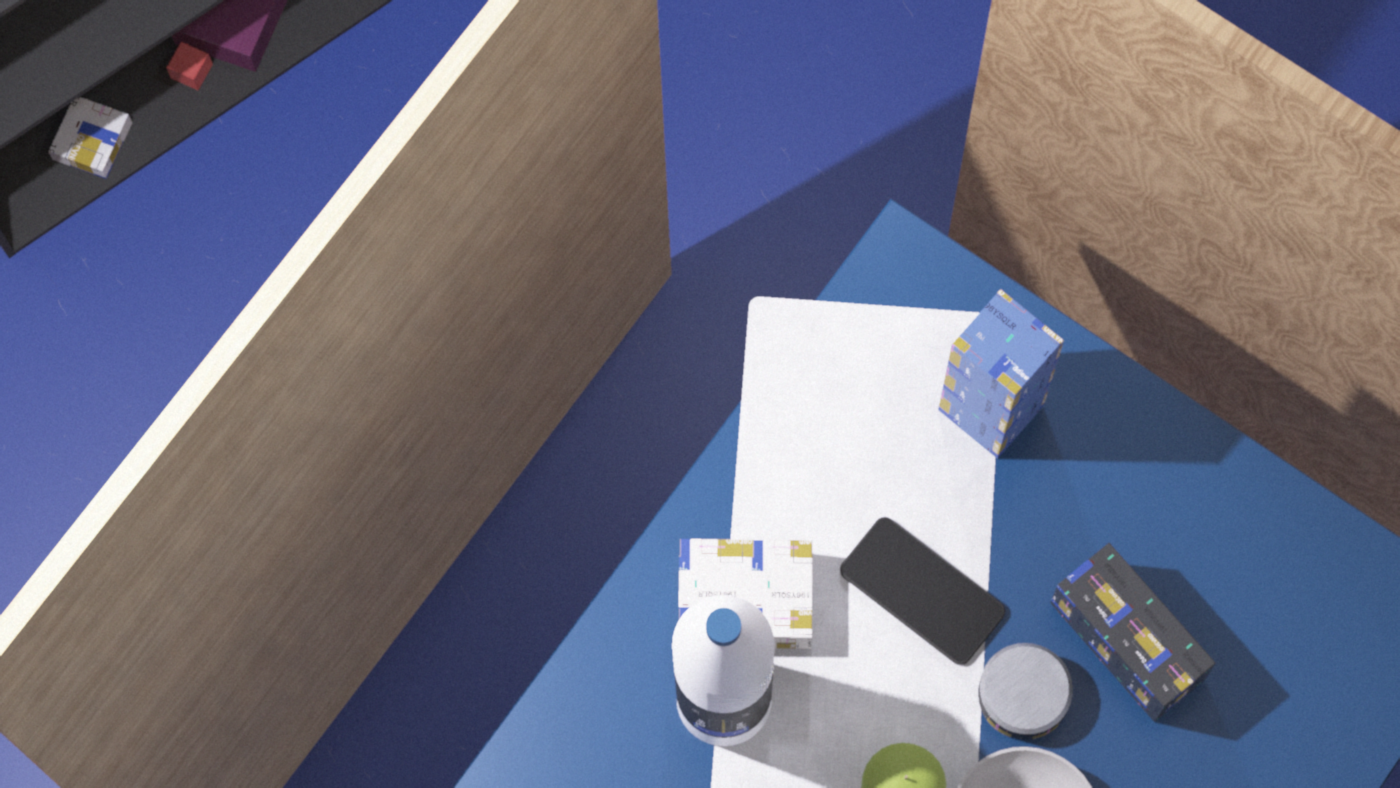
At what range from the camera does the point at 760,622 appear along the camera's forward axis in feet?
9.47

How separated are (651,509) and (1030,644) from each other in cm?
92.1

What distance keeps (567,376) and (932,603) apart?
0.85 m

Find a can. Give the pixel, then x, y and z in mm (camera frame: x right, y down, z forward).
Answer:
(1025, 691), at (298, 272, 3084)

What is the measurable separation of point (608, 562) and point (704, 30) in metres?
0.68

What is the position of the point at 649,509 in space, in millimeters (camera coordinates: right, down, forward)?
(-59, 135, 3942)

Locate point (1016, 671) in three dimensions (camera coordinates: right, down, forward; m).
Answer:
(0.290, 0.255, 3.090)

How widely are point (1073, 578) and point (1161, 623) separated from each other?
8.9 cm

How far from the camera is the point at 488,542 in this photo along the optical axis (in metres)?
3.93

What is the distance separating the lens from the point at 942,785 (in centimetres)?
304.2

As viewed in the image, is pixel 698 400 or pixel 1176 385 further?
pixel 698 400

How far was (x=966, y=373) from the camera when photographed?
3036 mm

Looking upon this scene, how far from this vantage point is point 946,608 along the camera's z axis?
3135mm

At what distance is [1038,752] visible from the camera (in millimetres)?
3068

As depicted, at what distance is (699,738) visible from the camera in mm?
3107

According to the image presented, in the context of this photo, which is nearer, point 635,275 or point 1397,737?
point 1397,737

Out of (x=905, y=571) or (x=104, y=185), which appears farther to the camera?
(x=104, y=185)

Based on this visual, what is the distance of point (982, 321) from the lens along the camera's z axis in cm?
300.4
